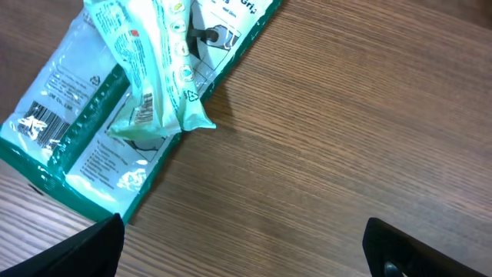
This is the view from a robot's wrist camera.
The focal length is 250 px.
Taking the point where the gripper's fingers meet when closed as the origin, give the x, y, z location of the barcode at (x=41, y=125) in cm along the camera axes, x right, y up, z forward. [-17.3, 4.5, 11.7]
Give me the signed offset of the mint wipes pack from the camera along each of the axes x right, y up, z forward, in cm. [-7.3, 6.3, 18.7]
In the camera frame (x right, y up, z forward), what are the coordinates of the green packet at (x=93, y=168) if the origin is placed at the point where the gripper's fingertips meet? Use cm. [-13.0, 0.8, 11.9]
